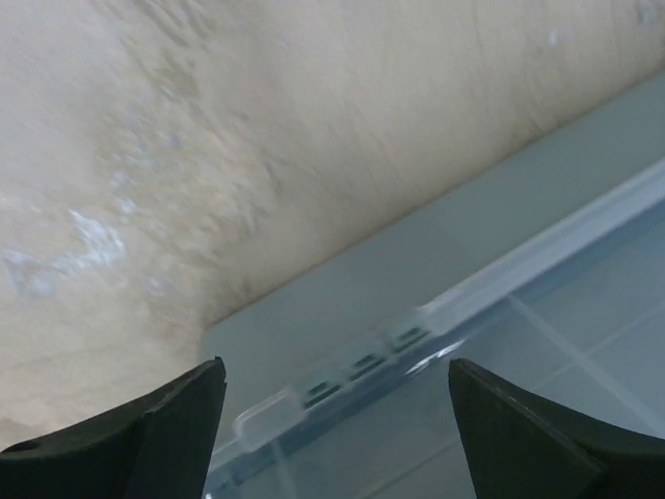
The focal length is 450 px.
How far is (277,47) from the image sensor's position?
8.60 inches

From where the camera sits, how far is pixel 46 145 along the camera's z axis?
0.672 feet

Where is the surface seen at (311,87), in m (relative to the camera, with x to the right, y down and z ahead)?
(-0.011, -0.083, 0.232)

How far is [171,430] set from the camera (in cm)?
9.7

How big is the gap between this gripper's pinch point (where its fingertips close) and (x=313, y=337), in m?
0.081

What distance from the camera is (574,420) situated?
0.270 feet

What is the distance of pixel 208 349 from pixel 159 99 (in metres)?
0.137

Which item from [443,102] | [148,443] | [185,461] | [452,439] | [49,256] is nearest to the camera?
[148,443]

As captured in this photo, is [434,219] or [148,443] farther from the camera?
[434,219]

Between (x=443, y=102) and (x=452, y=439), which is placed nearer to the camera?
(x=452, y=439)

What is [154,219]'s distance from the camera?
0.235 meters

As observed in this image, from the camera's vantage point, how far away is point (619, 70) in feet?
0.952

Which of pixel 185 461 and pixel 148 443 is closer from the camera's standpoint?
pixel 148 443

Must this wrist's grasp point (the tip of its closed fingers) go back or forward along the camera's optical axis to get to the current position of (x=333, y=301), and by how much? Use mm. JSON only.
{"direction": "forward", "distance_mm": 97}

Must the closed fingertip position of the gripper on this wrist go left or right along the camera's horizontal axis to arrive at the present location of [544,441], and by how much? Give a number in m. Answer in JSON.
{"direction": "right", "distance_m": 0.036}

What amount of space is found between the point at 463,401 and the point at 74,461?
98mm

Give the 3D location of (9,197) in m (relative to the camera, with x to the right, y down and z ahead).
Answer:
(-0.148, -0.024, 0.209)

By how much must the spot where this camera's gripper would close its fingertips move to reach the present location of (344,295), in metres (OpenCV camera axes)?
(0.005, -0.013, 0.097)

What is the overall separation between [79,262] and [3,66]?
94mm

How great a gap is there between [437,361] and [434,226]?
7.9 cm

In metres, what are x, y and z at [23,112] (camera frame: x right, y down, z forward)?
(-0.134, -0.059, 0.197)

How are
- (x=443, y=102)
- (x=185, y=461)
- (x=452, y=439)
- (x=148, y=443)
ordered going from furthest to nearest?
(x=443, y=102), (x=452, y=439), (x=185, y=461), (x=148, y=443)

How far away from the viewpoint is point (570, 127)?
0.948 feet

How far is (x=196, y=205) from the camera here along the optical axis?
23.9cm

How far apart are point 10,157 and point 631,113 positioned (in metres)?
0.335

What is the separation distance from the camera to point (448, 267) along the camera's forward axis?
22.5cm

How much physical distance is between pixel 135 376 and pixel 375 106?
0.212 meters
